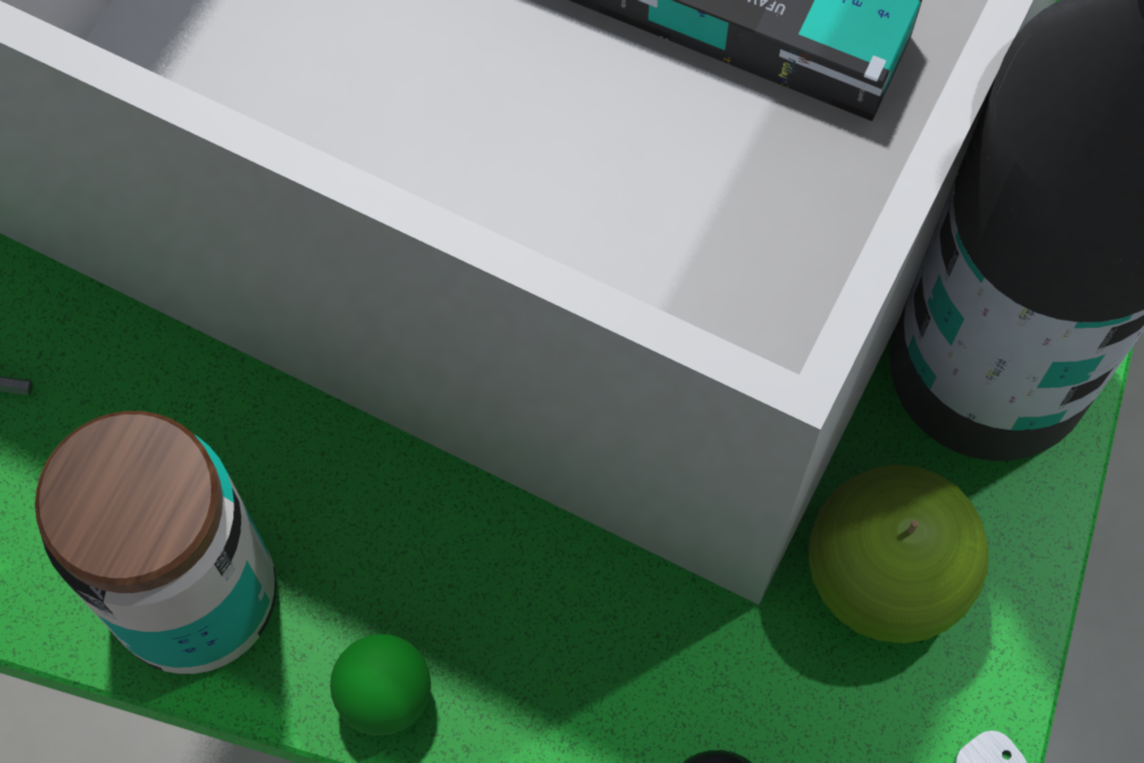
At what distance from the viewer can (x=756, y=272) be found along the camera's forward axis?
0.878 meters

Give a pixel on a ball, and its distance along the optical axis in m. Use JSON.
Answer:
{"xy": [380, 684], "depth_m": 0.777}

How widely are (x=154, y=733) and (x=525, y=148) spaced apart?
0.787 meters

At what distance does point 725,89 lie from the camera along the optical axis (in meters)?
0.909

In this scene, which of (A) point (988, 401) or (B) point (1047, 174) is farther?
(A) point (988, 401)

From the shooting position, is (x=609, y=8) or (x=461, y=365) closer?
(x=461, y=365)

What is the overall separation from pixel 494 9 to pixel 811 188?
0.553ft

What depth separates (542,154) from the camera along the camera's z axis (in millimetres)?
898

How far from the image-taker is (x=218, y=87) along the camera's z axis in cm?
91.0

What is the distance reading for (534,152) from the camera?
0.898 metres

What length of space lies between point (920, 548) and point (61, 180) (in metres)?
0.359

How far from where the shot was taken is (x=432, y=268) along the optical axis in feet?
2.174

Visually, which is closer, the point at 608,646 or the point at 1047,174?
the point at 1047,174

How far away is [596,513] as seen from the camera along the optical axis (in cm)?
82.5

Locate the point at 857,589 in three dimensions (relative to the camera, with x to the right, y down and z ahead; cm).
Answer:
(11.0, 8.0, 77.6)

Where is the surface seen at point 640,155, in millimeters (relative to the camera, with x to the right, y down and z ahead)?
(31, -101, 898)

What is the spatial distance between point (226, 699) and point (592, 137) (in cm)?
29.4

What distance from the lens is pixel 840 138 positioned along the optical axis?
2.955 feet
